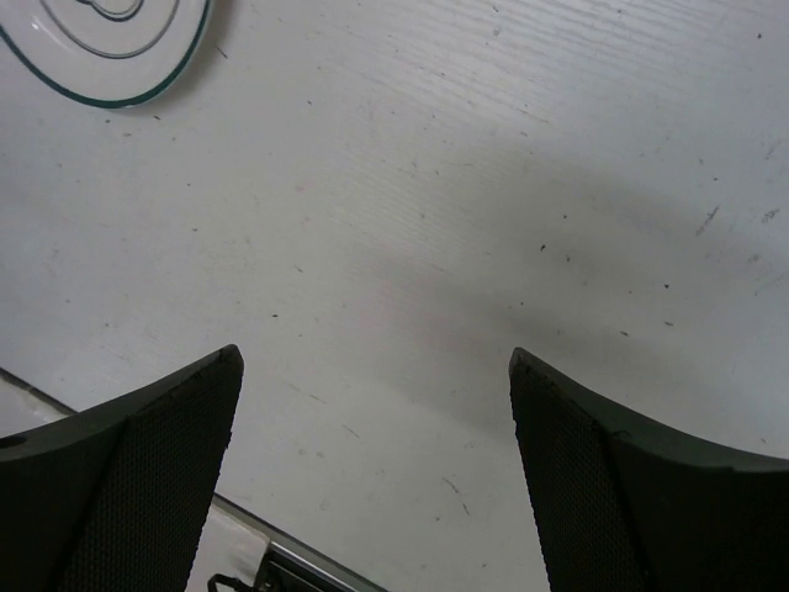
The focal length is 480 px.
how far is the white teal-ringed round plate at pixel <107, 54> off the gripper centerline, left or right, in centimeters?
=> 17.4 to the left
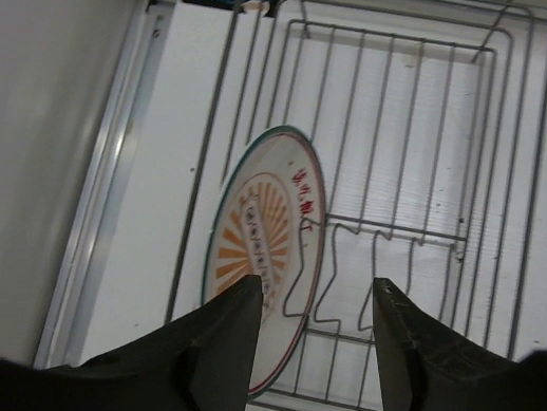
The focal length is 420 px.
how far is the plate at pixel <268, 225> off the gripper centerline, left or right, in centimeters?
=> 4.0 to the left
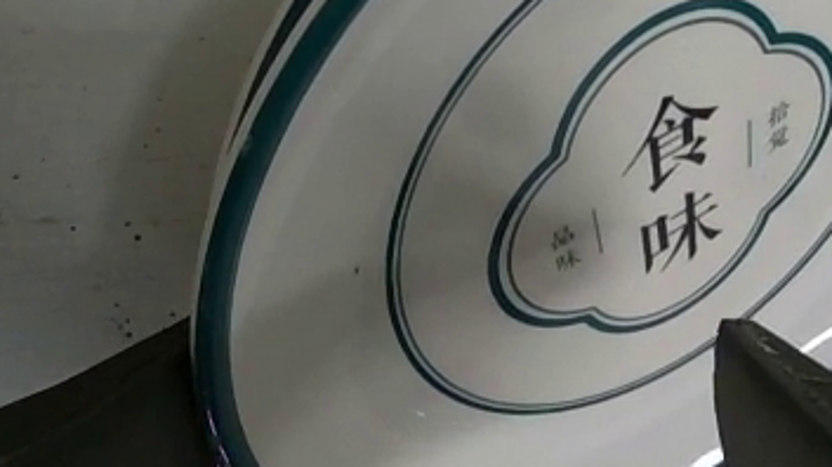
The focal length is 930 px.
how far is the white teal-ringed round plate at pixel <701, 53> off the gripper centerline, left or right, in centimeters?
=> 3.7 to the right
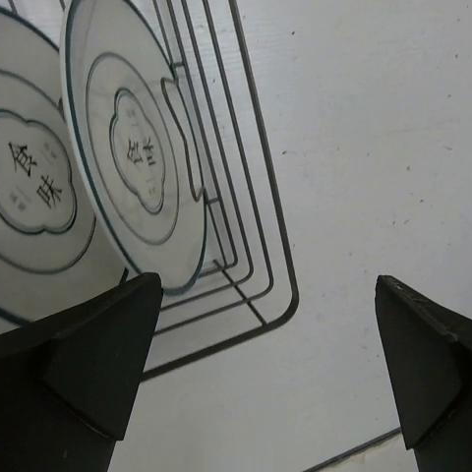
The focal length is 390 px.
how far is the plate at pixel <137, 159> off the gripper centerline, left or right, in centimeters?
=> 8.3 to the left
